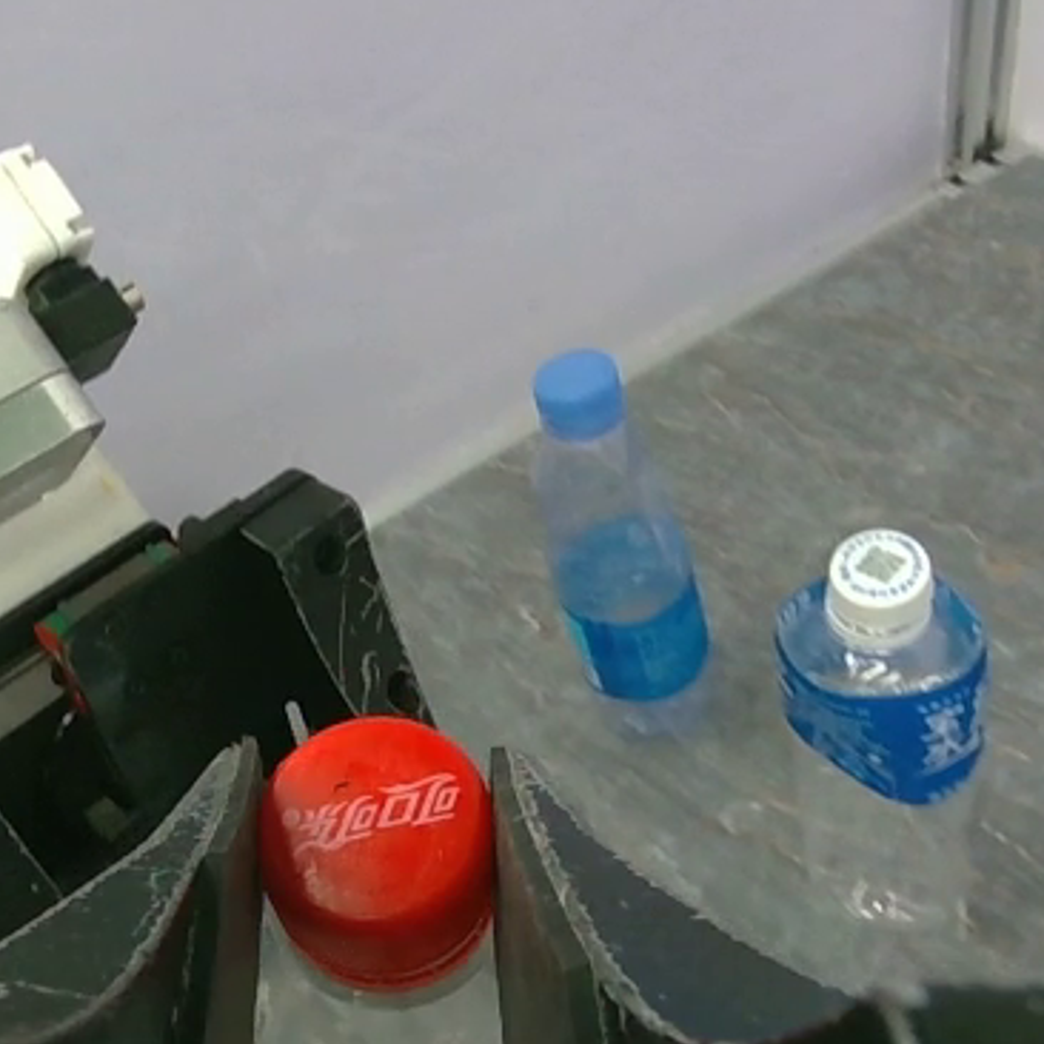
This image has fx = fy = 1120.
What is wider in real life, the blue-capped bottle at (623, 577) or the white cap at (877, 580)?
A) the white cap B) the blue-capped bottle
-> B) the blue-capped bottle
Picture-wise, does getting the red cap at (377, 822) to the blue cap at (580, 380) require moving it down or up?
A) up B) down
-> A) up
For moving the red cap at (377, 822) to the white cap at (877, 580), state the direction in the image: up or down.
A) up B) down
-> A) up
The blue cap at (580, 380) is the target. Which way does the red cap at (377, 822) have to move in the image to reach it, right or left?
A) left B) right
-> B) right
